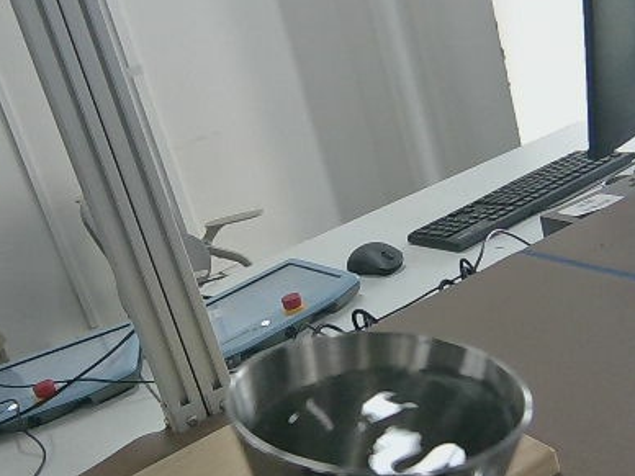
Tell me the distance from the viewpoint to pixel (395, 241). Relative to the camera, pixel (395, 241) sits at a depth of 1.34 m.
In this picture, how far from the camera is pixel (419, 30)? In this image, the depth of pixel (419, 30) is roughly 2.58 m.
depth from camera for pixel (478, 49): The picture puts pixel (478, 49) at a depth of 2.42 m.
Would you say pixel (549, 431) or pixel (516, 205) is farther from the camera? Of pixel (549, 431) and pixel (516, 205), the more remote from the camera is pixel (516, 205).
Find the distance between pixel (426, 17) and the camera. Measured from the camera, pixel (426, 17) is 2.53 m away.
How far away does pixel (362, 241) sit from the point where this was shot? The z-distance from the camera to pixel (362, 241) is 1.39 m.
